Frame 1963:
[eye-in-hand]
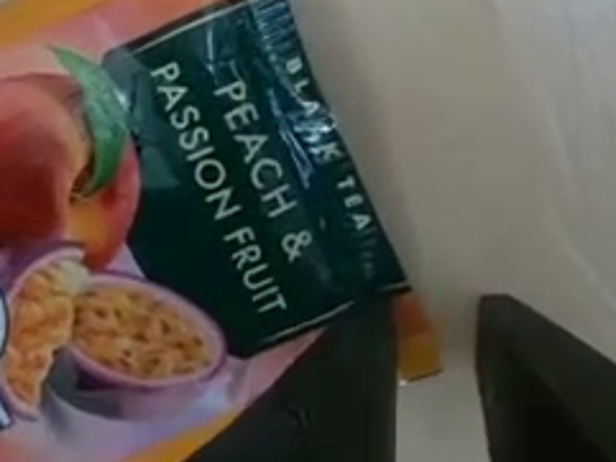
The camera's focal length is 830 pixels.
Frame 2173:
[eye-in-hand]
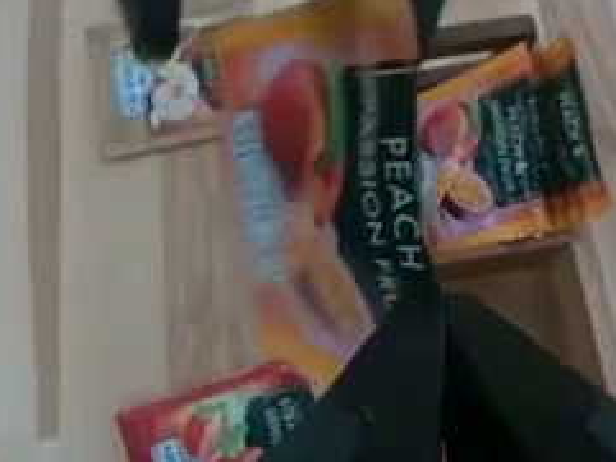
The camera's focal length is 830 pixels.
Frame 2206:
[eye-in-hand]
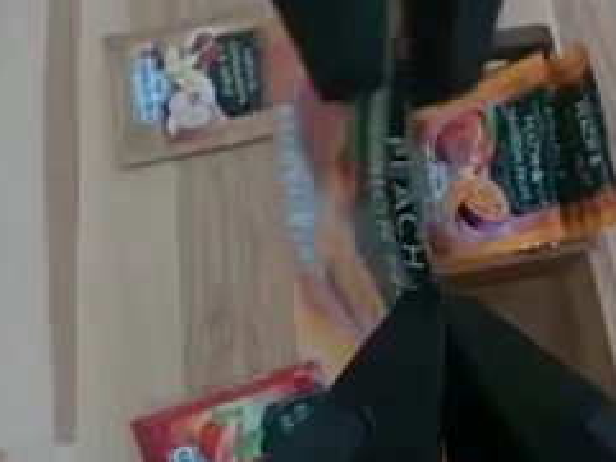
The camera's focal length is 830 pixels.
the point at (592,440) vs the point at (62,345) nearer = the point at (592,440)
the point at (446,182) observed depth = 298 mm
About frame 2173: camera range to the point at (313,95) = 123 mm
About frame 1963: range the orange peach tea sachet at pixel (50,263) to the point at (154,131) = 21 mm
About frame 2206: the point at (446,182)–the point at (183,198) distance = 123 mm
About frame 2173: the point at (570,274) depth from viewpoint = 325 mm
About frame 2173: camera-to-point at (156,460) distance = 327 mm
